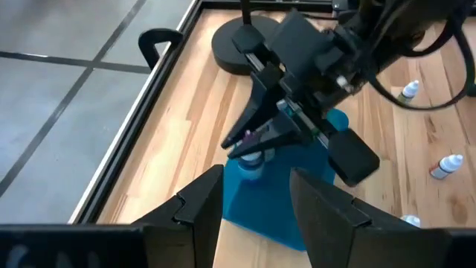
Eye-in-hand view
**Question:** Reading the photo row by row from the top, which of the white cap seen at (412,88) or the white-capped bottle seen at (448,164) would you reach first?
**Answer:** the white cap

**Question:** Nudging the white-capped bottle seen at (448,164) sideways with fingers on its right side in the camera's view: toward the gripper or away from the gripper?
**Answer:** toward the gripper

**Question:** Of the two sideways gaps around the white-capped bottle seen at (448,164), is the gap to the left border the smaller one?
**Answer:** no

